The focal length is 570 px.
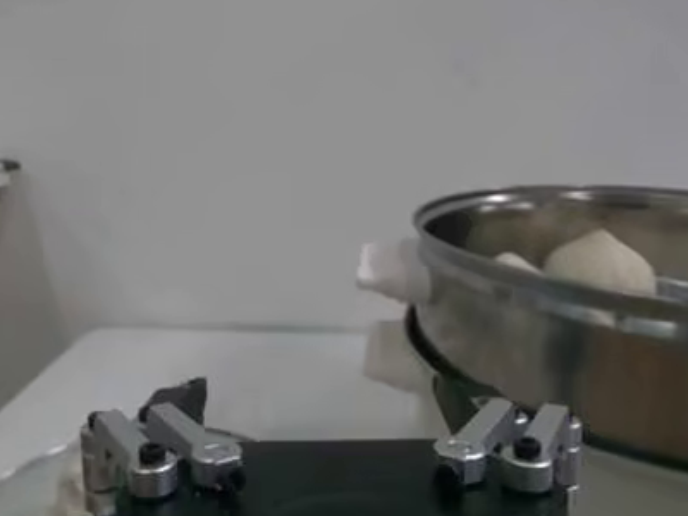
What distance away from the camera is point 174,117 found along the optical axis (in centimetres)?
67.3

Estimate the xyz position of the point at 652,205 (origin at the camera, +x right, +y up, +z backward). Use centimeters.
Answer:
(23.2, 4.0, -44.8)

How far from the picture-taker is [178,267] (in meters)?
0.722

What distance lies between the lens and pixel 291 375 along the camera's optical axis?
617 mm

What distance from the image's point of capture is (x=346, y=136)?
26.55 inches

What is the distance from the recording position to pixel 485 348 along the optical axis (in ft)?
0.951

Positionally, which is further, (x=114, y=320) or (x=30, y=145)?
(x=114, y=320)

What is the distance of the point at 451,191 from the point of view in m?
0.688

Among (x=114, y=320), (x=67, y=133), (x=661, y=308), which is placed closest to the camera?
(x=661, y=308)

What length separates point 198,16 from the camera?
0.642 meters

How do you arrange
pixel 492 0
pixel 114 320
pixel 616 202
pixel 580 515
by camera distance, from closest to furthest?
pixel 580 515 → pixel 616 202 → pixel 492 0 → pixel 114 320

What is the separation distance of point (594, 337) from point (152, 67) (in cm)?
59.2

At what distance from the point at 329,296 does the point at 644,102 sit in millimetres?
422

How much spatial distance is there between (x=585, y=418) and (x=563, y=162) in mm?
476

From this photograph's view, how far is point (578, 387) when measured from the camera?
0.257 metres

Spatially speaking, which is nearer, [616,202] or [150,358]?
[616,202]

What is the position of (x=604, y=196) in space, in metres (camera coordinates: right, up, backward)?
(0.200, 0.047, -0.456)

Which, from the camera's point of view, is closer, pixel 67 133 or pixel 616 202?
pixel 616 202

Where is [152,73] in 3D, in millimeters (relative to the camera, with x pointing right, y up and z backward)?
(-232, 223, -660)

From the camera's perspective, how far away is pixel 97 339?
693mm

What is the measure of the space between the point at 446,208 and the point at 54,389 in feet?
1.472

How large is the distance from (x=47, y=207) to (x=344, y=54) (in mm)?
427

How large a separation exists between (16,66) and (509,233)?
0.614m
